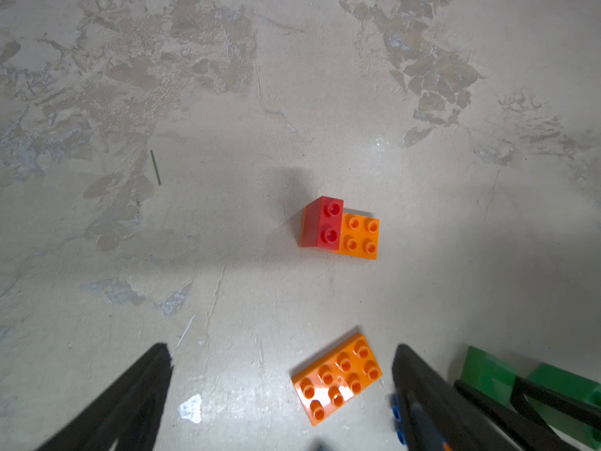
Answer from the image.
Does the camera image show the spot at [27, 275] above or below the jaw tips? above
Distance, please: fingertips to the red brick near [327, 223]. about 0.095 m
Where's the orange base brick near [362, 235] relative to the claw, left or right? right
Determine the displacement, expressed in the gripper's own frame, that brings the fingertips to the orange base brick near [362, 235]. right by 0.063 m, then down by 0.021 m, then forward by 0.113 m
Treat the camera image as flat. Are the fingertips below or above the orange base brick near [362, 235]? below
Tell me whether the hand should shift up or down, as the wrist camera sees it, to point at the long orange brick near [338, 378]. down
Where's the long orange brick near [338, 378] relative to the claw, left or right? right
